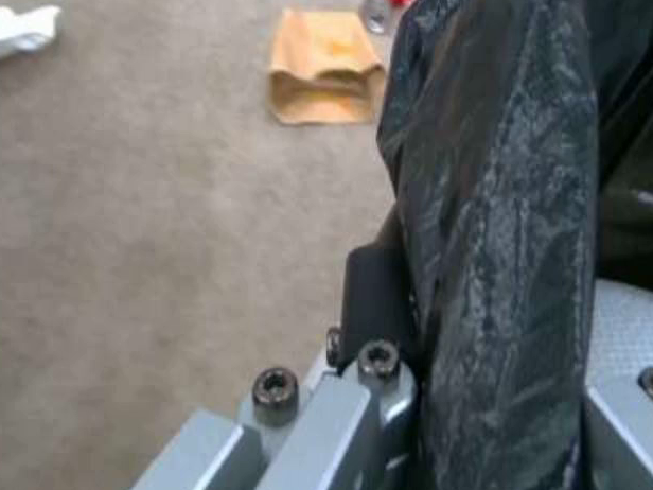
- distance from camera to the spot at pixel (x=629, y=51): 151mm
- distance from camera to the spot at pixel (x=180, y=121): 725mm
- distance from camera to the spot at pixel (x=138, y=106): 728mm
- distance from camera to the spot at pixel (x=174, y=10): 857mm
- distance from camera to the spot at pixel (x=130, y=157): 678mm
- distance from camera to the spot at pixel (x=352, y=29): 757mm
